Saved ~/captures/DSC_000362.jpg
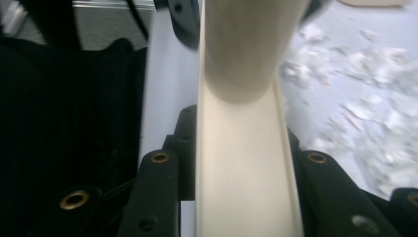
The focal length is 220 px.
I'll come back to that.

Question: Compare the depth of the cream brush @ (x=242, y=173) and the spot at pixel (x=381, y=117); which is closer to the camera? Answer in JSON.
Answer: {"value": "cream brush @ (x=242, y=173)"}

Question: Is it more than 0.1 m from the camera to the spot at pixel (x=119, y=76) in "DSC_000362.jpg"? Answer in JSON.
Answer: {"value": true}

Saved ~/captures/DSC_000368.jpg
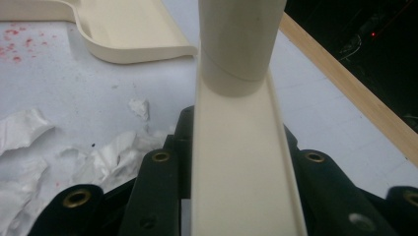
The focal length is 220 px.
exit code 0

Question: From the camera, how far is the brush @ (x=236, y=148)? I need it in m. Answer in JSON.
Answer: {"value_m": 0.076}

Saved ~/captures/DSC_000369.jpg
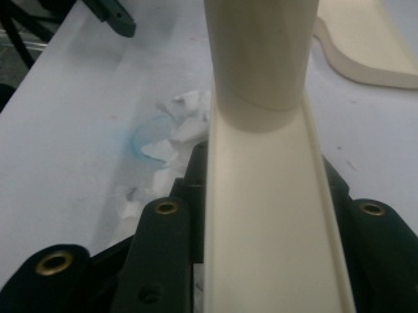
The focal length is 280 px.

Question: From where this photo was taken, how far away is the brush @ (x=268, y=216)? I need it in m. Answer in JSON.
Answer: {"value_m": 0.072}

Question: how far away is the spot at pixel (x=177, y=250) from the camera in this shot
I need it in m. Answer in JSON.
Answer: {"value_m": 0.061}

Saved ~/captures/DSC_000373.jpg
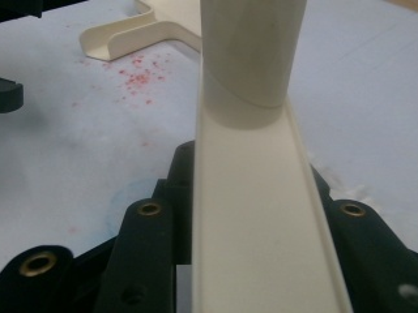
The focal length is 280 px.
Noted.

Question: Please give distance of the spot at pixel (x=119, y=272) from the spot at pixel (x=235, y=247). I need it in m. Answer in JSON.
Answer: {"value_m": 0.027}

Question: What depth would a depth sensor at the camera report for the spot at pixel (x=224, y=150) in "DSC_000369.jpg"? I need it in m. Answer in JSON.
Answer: {"value_m": 0.086}

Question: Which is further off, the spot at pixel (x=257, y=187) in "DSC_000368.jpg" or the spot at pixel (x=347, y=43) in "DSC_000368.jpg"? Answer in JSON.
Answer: {"value": "spot at pixel (x=347, y=43) in \"DSC_000368.jpg\""}

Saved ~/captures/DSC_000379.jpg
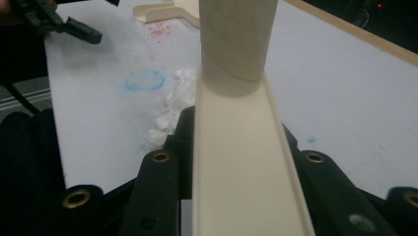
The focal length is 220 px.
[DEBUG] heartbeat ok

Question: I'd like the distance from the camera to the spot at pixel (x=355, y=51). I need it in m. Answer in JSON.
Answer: {"value_m": 0.361}

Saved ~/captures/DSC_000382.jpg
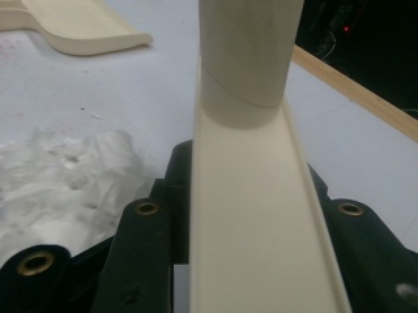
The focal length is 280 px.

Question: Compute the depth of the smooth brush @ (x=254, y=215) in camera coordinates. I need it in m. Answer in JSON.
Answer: {"value_m": 0.072}

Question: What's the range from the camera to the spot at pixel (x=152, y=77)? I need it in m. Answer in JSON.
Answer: {"value_m": 0.282}

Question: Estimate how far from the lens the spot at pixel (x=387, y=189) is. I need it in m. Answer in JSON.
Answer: {"value_m": 0.238}

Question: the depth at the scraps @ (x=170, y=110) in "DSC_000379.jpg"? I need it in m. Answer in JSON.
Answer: {"value_m": 0.239}

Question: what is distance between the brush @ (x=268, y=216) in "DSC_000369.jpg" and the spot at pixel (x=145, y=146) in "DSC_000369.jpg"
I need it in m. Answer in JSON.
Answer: {"value_m": 0.122}

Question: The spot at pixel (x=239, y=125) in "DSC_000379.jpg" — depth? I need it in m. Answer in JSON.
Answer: {"value_m": 0.083}

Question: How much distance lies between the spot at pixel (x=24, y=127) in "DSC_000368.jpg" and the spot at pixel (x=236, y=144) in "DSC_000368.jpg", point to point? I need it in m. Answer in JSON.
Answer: {"value_m": 0.144}

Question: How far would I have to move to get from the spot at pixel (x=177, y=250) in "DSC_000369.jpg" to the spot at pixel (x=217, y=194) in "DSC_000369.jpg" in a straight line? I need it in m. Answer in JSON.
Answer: {"value_m": 0.021}

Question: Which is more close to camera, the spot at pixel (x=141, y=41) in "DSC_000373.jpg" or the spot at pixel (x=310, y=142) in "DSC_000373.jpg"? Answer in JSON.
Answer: {"value": "spot at pixel (x=310, y=142) in \"DSC_000373.jpg\""}

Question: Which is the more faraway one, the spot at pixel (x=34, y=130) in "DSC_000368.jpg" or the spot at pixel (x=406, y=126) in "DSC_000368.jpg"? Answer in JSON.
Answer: {"value": "spot at pixel (x=406, y=126) in \"DSC_000368.jpg\""}

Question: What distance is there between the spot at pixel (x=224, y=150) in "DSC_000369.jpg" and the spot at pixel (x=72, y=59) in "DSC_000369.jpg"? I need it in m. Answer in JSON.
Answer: {"value_m": 0.185}

